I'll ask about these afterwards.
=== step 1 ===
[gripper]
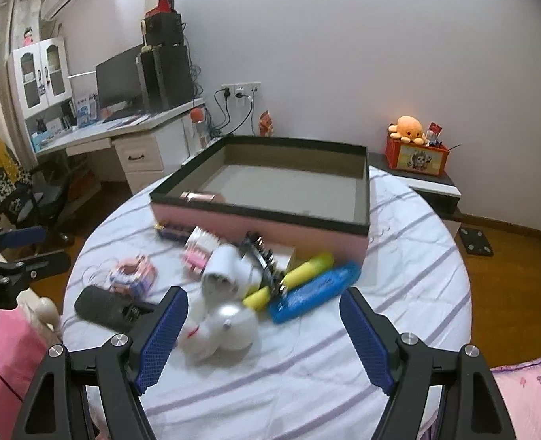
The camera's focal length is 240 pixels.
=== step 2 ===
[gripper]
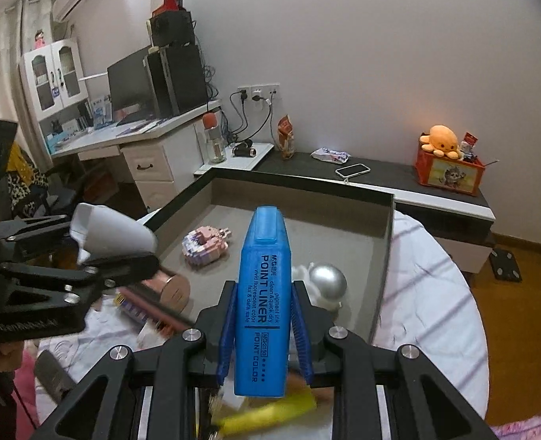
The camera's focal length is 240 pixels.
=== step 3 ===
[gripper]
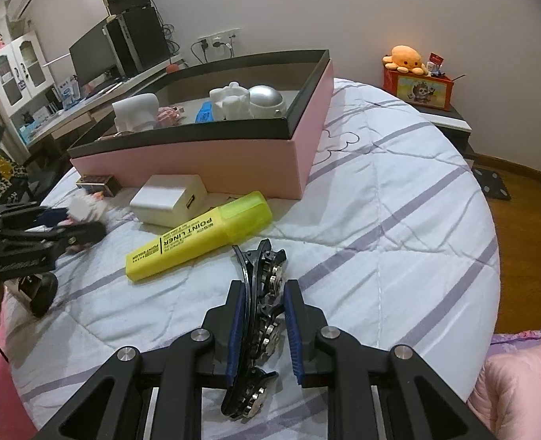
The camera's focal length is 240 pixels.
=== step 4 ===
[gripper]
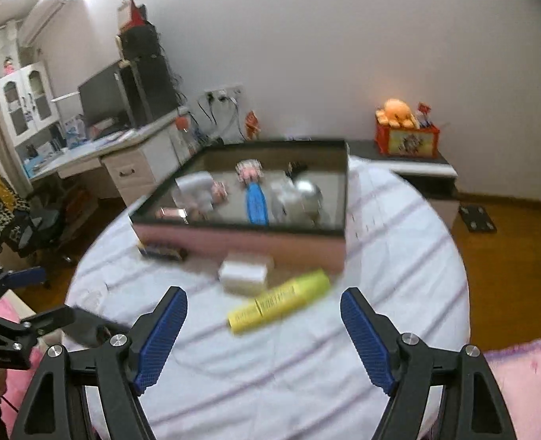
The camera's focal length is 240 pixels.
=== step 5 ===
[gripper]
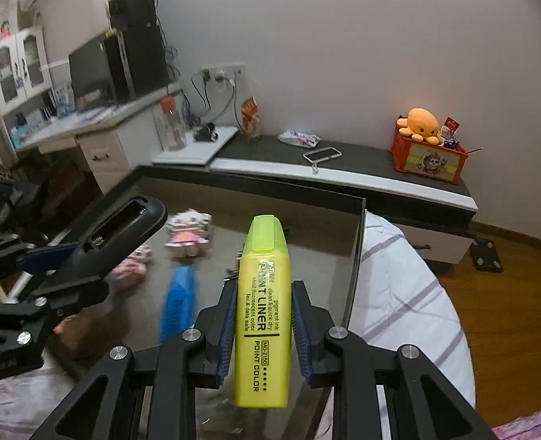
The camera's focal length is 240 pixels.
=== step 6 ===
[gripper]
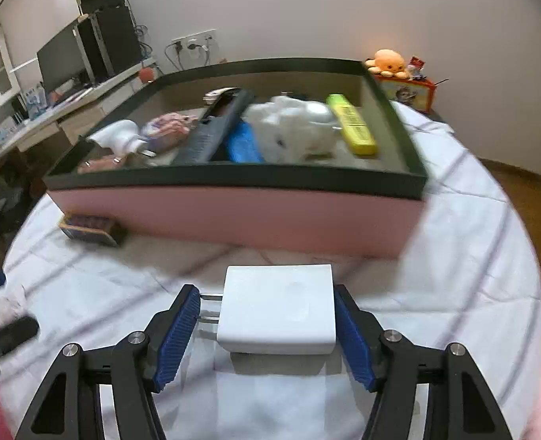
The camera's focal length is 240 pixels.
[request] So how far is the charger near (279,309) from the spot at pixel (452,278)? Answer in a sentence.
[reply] A straight line from the charger near (279,309) to the spot at pixel (452,278) would be 10.6 cm long.
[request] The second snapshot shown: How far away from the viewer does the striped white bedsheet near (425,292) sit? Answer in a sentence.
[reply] From where the picture was taken, the striped white bedsheet near (425,292) is about 22.1 cm away.
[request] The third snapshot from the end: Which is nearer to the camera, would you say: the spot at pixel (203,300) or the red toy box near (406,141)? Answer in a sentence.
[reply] Of the spot at pixel (203,300) and the red toy box near (406,141), nearest the camera position is the spot at pixel (203,300).
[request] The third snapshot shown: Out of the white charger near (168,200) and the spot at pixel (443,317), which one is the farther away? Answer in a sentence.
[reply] Of the white charger near (168,200) and the spot at pixel (443,317), the camera is farther from the white charger near (168,200).
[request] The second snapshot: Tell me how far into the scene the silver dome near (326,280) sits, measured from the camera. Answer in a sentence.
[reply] Seen from the camera, the silver dome near (326,280) lies at a depth of 20.2 cm.
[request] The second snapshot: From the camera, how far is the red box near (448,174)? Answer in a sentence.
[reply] The red box near (448,174) sits 87.5 cm from the camera.
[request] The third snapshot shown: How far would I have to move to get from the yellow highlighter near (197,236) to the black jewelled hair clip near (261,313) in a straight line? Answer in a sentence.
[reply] The straight-line distance between the yellow highlighter near (197,236) and the black jewelled hair clip near (261,313) is 6.2 cm.
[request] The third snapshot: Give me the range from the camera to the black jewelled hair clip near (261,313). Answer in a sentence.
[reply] Measured from the camera, the black jewelled hair clip near (261,313) is 10.4 cm away.
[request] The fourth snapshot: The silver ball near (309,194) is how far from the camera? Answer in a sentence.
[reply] The distance from the camera to the silver ball near (309,194) is 29.3 cm.
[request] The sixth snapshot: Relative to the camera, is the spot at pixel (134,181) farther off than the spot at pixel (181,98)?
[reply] no
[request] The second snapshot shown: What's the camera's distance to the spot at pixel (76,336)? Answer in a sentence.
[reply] The spot at pixel (76,336) sits 20.5 cm from the camera.
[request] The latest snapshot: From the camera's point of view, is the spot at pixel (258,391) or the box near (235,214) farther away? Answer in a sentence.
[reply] Of the pair the box near (235,214) and the spot at pixel (258,391), the one farther out is the box near (235,214).
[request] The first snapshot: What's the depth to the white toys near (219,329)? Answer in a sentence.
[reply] Seen from the camera, the white toys near (219,329) lie at a depth of 17.0 cm.
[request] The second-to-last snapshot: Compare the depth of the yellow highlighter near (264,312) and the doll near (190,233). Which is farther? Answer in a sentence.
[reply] From the camera's viewpoint, the farther of the yellow highlighter near (264,312) and the doll near (190,233) is the doll.
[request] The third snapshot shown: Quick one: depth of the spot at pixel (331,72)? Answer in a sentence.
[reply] The depth at the spot at pixel (331,72) is 27.0 cm.
